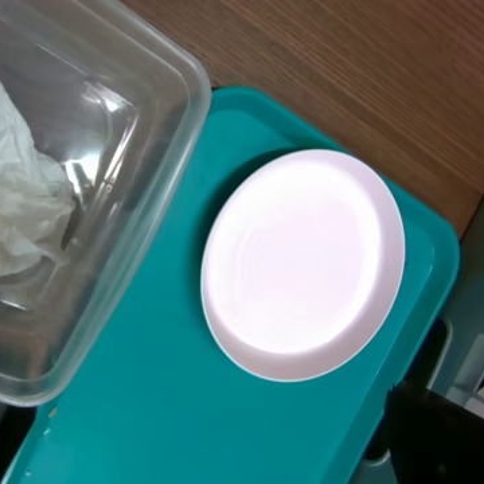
Q: How far forward, along the gripper's axis, is the pink plate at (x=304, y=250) from the tips of the jaws?
A: The axial distance from the jaws to the pink plate is 0.248 m.
Q: How far to the side of the end effector does the pink plate lie?
A: Measured left/right from the fingertips, the pink plate sits 0.103 m right.
